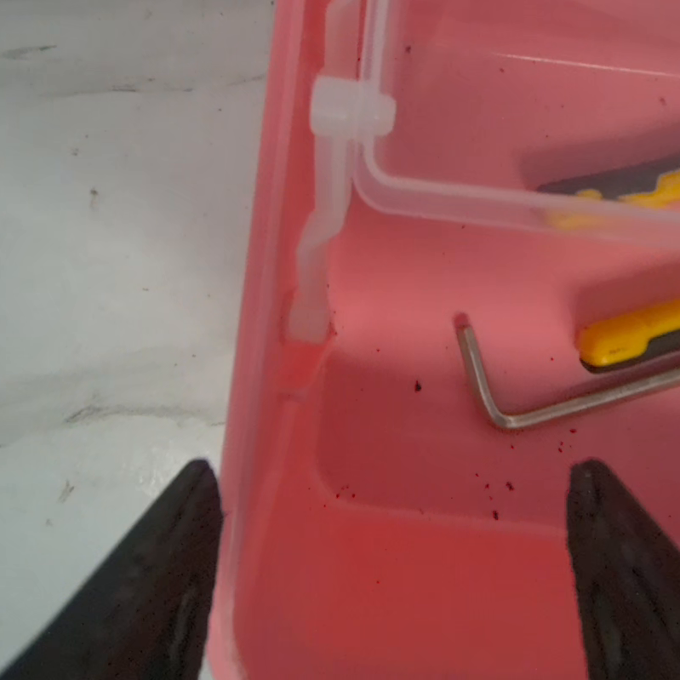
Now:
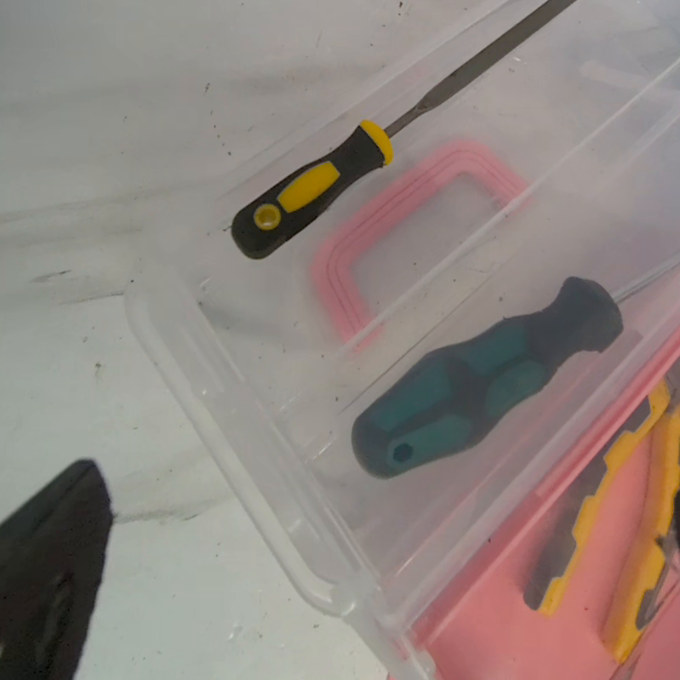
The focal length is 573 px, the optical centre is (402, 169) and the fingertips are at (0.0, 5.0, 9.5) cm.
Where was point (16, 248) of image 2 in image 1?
out of view
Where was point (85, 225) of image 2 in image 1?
out of view
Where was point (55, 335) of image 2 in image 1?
[34, 141]
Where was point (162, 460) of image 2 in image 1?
[182, 339]
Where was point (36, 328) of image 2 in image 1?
[7, 126]
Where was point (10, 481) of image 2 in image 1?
out of view
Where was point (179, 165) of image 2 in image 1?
out of view
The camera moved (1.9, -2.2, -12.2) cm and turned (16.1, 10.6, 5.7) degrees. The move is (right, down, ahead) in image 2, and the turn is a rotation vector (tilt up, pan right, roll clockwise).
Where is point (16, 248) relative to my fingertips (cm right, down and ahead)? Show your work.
In image 1: out of view, so can't triangulate
Estimated depth: about 28.3 cm
Right of the camera: about -19.1 cm
Down from the camera: about 3.6 cm
Offset = (right, down, depth) - fingertips = (-19.1, 3.6, 28.3) - (0.0, 5.0, 9.5) = (-19.1, -1.4, 18.8) cm
Would the fingertips close on that exact spot? no
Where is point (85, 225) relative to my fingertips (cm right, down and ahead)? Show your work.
In image 1: out of view, so can't triangulate
Estimated depth: about 29.2 cm
Right of the camera: about -16.2 cm
Down from the camera: about 2.7 cm
Offset = (right, down, depth) - fingertips = (-16.2, 2.7, 29.2) - (0.0, 5.0, 9.5) = (-16.2, -2.3, 19.7) cm
Would the fingertips close on that exact spot? no
